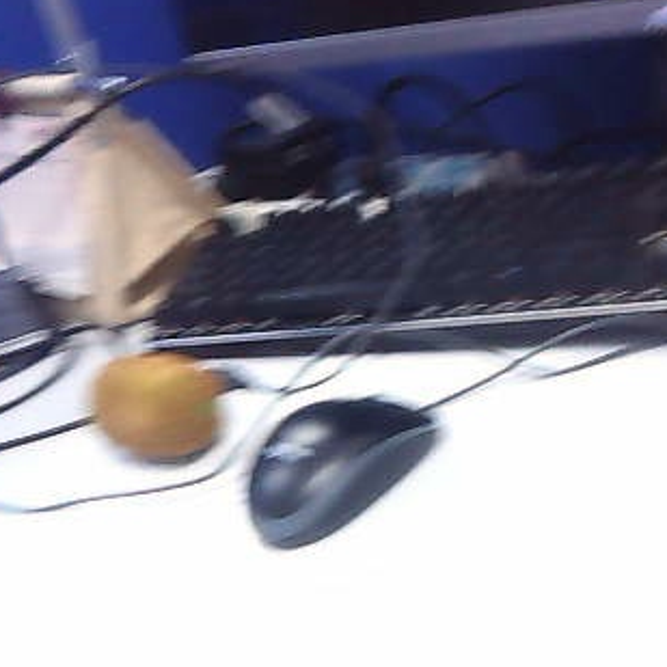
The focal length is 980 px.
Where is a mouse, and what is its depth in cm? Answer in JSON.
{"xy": [337, 454], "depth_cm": 42.2}
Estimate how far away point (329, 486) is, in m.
0.414
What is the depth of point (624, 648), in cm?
33.9
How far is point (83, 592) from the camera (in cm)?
43.0
